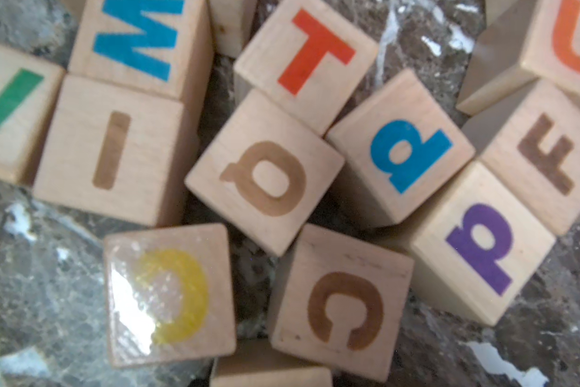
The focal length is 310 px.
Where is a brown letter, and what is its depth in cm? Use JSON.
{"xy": [269, 151], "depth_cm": 7.9}
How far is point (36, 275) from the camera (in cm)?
10.1
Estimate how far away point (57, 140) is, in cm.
7.5
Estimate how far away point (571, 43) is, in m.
0.09
